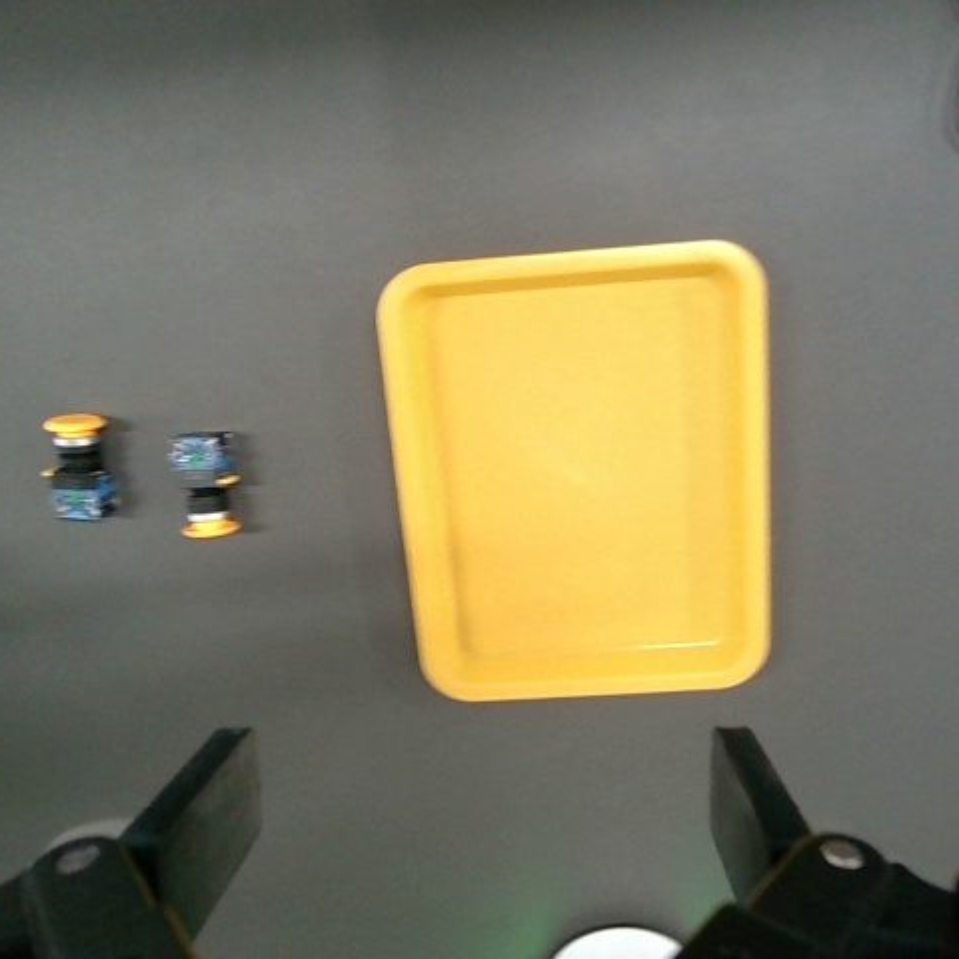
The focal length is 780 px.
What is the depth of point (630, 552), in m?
0.603
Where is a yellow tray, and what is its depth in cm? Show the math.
Position in the image: (580, 394)
Opposite edges: (567, 254), (601, 692)
Size in pixels = sqrt((601 - 567)**2 + (692 - 254)**2) = 439 px
True size ~ 33.2 cm
Depth = focal length * true size / size in pixels = 780 * 33.2 / 439 = 59.0 cm
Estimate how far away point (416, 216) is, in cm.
55.1
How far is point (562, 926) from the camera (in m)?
0.696
